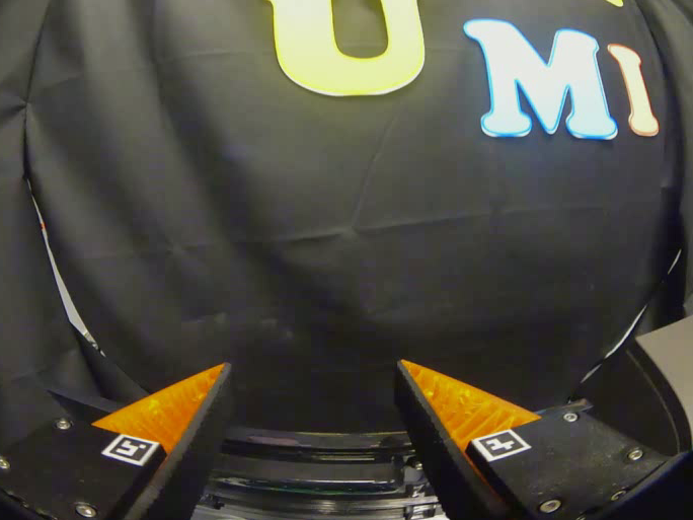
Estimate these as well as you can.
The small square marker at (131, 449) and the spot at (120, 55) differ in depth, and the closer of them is the small square marker at (131, 449).
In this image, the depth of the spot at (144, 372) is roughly sixty centimetres.
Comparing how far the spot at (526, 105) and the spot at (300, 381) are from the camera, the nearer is the spot at (526, 105).
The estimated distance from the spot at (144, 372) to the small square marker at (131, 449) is seventy centimetres.
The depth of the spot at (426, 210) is sixty-one centimetres.
